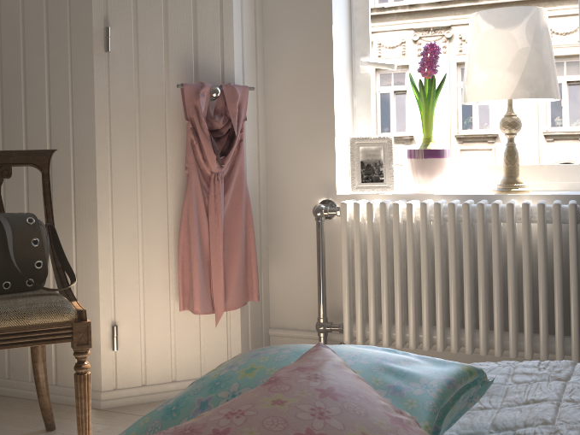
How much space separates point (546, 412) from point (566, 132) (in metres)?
2.11

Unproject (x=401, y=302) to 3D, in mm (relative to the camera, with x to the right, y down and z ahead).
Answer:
(392, 295, 2724)

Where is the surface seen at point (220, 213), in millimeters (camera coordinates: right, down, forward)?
(-246, -16, 2667)

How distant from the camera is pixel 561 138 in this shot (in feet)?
9.42

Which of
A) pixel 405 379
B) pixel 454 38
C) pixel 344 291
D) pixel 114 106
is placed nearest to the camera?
pixel 405 379

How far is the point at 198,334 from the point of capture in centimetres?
274

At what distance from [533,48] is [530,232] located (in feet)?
2.07

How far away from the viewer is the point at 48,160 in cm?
240

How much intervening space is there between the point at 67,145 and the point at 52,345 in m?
0.71

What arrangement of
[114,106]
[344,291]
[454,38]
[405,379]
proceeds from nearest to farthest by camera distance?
[405,379] < [114,106] < [344,291] < [454,38]

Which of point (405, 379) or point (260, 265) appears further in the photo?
point (260, 265)

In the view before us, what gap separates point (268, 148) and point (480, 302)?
1.00 meters

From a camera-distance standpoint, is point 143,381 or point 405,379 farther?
point 143,381

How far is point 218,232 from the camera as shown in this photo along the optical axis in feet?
8.79

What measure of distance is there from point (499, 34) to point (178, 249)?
134 cm

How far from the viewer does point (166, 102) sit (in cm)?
263

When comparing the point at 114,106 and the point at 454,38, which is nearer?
the point at 114,106

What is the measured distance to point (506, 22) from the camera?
2.61 meters

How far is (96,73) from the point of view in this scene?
2519 mm

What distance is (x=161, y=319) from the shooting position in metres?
2.68

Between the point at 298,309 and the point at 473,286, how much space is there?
2.30ft

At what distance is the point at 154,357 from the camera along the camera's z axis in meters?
2.68

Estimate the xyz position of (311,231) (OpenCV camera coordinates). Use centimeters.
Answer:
(8, 5, 298)
